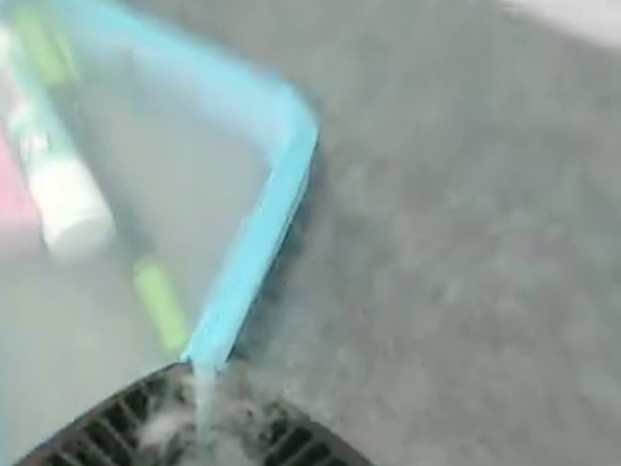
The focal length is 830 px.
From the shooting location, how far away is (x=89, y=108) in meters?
0.279

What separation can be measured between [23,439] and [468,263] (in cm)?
15.0

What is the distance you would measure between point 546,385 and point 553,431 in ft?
0.049

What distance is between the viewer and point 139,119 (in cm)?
28.2

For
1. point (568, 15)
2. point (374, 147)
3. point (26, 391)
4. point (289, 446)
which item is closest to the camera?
point (289, 446)

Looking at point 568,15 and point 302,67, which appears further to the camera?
point 568,15

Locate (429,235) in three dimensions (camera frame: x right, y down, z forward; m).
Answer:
(0.040, 0.001, 0.282)

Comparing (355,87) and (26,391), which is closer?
(26,391)

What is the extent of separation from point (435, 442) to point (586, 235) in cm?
10.8

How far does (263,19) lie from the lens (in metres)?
0.332

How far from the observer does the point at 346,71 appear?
12.76 inches

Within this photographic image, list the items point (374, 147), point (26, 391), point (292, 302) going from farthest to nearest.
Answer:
point (374, 147) → point (292, 302) → point (26, 391)

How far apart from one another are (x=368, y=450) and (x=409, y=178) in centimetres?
10.6

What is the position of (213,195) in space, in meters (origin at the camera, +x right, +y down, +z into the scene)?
(-0.032, -0.012, 0.269)

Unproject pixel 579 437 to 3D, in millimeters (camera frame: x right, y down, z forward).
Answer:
(78, 60, 248)

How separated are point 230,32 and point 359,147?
71mm

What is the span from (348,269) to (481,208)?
0.061 meters

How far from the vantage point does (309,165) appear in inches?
11.25

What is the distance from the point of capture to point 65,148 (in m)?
0.265

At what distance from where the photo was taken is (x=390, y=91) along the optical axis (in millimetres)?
323

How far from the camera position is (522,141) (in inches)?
12.74

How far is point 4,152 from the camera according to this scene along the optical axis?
10.20 inches

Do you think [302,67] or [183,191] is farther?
[302,67]
